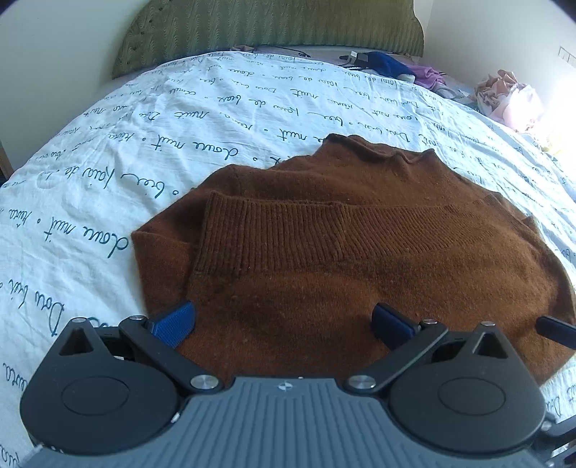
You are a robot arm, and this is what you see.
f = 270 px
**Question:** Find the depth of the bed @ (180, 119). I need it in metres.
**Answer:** about 0.282 metres

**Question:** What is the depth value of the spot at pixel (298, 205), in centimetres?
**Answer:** about 21.3 centimetres

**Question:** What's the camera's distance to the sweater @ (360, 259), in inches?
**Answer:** about 7.3 inches

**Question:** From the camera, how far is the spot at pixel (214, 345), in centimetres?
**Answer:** about 13.6 centimetres

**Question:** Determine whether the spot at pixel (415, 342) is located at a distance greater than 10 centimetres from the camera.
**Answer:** no

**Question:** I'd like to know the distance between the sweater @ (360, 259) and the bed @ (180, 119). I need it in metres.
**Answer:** about 0.258 metres

